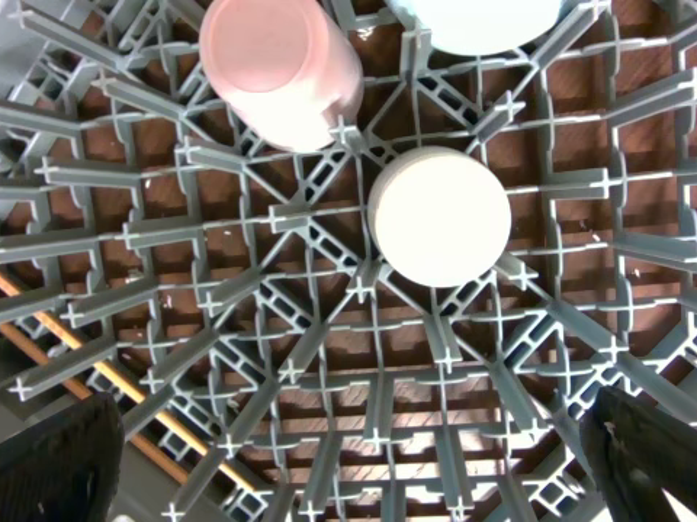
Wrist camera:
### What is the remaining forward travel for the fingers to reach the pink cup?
The pink cup: 13.6 centimetres.

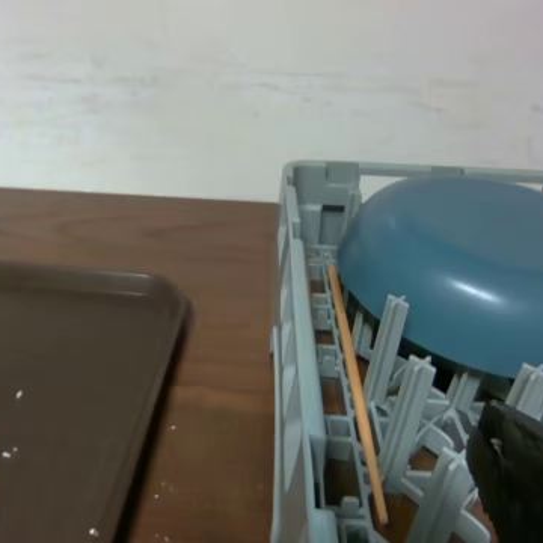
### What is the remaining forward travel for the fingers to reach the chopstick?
The chopstick: 10.0 centimetres.

